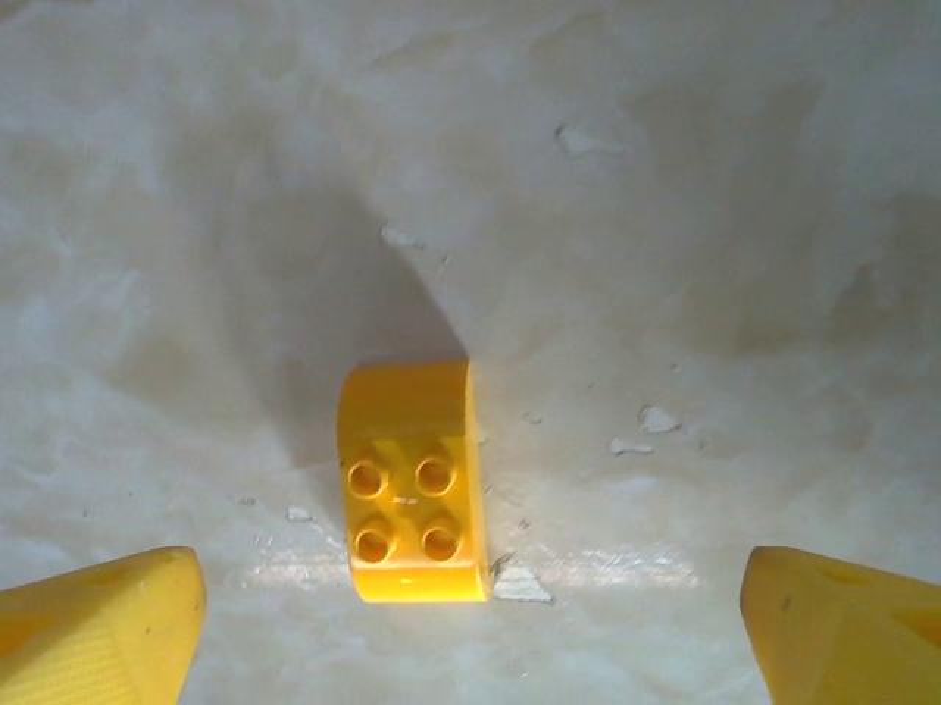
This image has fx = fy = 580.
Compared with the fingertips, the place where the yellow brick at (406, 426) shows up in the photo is higher.
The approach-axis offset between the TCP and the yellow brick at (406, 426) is 46 mm.
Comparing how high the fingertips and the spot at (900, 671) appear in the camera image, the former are higher.
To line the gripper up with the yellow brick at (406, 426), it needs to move 15 mm left.
